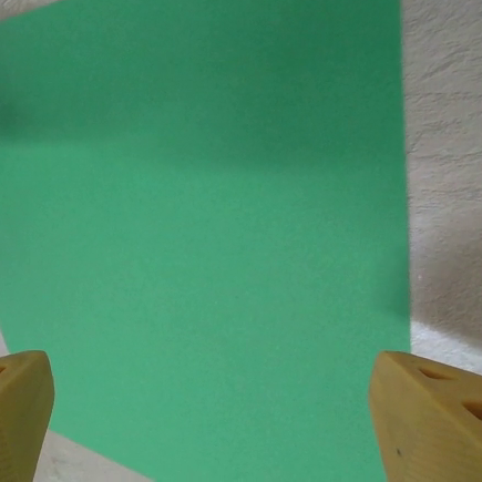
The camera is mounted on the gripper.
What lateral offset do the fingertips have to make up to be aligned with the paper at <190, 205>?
0.6cm left
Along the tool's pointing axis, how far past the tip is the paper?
Roughly 4.5cm
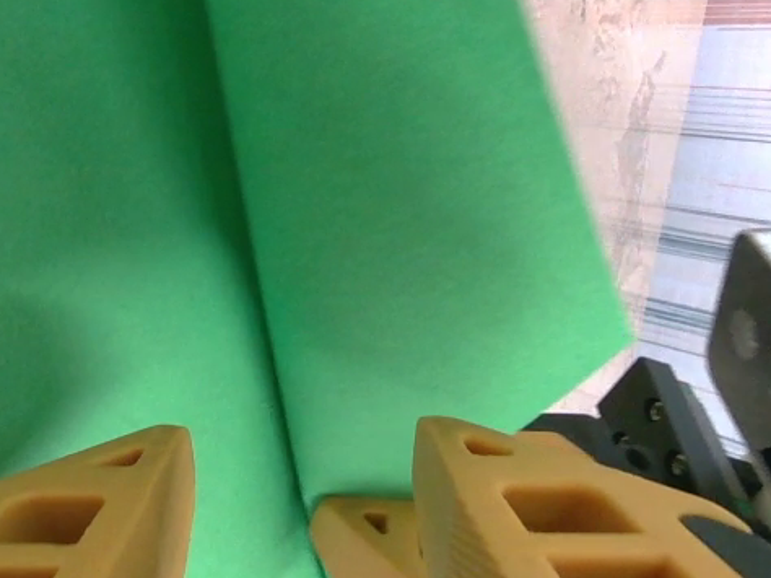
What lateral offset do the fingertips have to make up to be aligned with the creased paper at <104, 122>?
3.0cm left
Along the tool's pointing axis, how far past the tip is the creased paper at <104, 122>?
Roughly 2.4cm
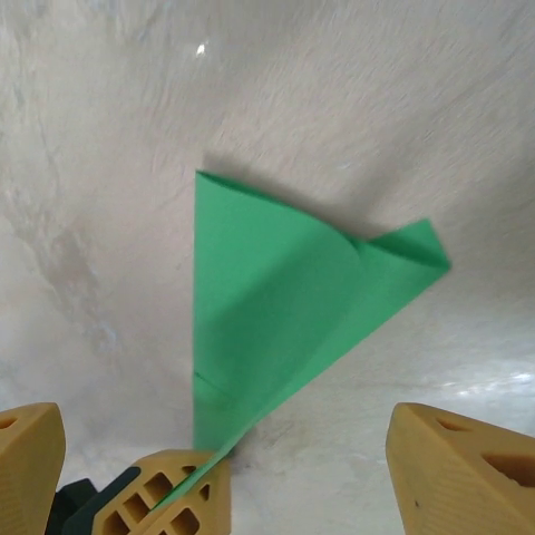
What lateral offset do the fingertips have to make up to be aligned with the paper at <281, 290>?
1.9cm right
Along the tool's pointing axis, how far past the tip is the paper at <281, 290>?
Roughly 6.2cm
